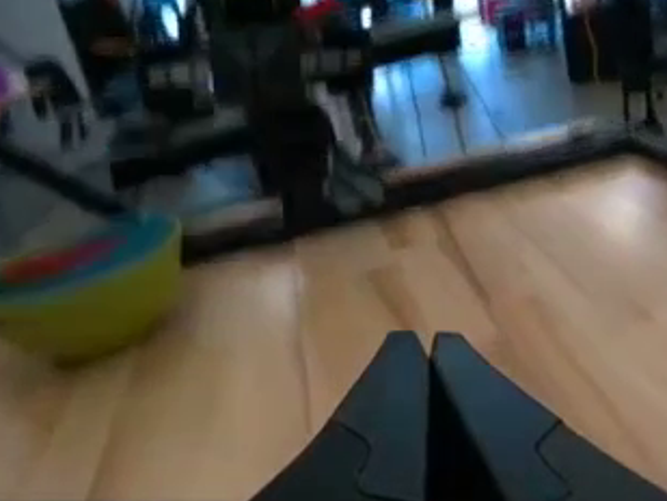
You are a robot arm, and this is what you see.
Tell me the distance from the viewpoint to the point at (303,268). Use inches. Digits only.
26.9
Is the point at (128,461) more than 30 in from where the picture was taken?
nope
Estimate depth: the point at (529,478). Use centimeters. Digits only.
6.3
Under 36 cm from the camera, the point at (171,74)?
nope
